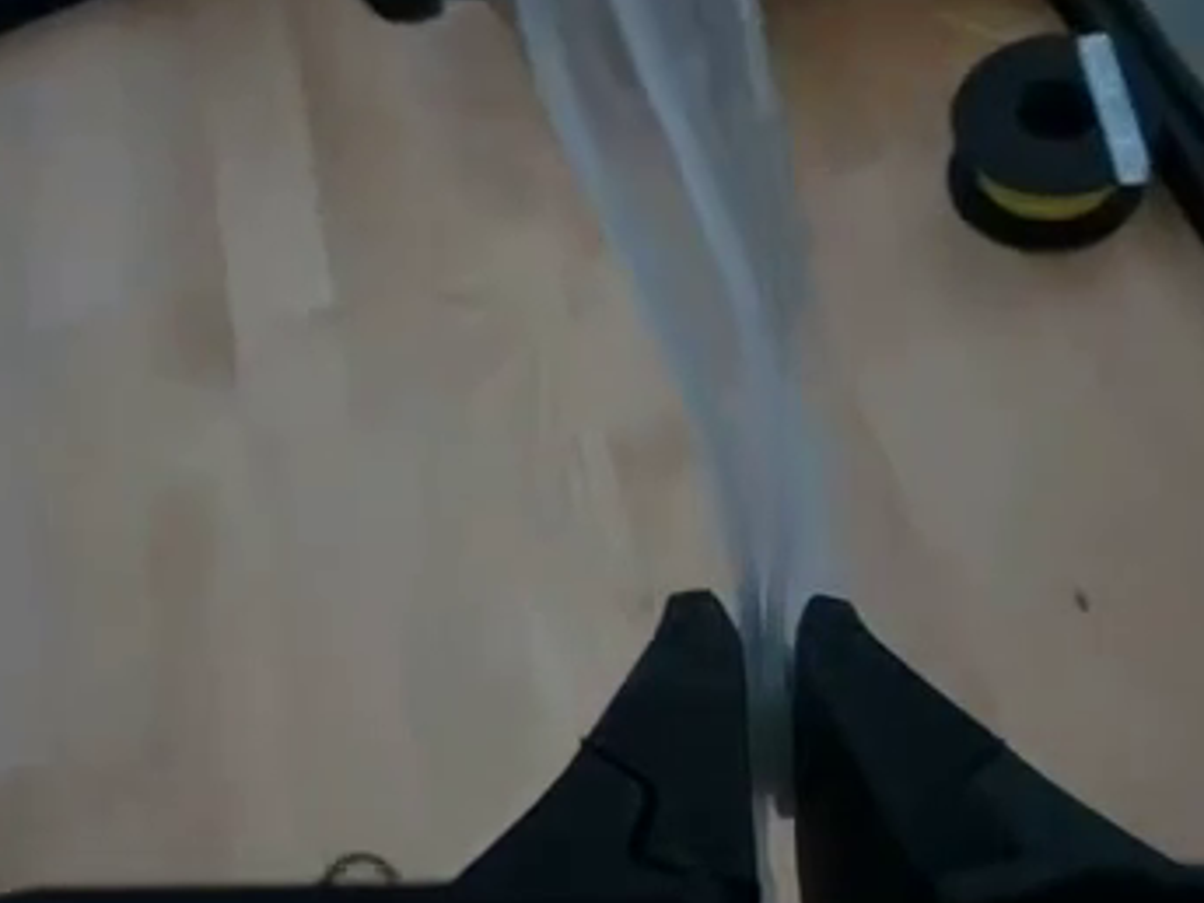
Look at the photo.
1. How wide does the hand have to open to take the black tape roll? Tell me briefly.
About 0.053 meters, judging by the image.
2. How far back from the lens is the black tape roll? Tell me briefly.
The depth is 0.369 meters.
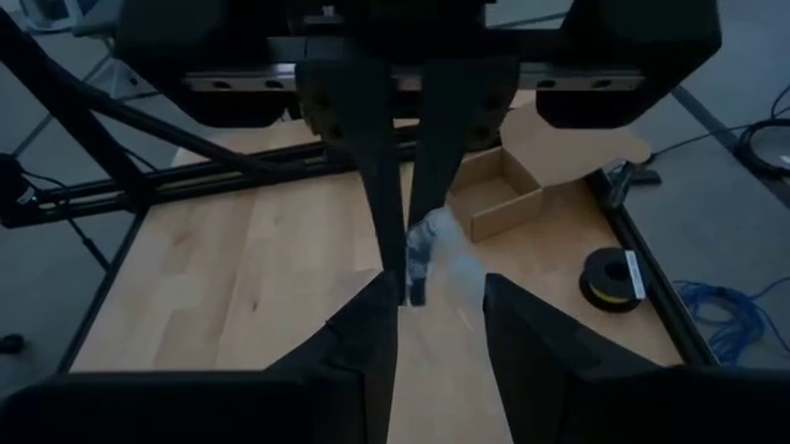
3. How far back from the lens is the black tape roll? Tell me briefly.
The depth is 0.437 meters.
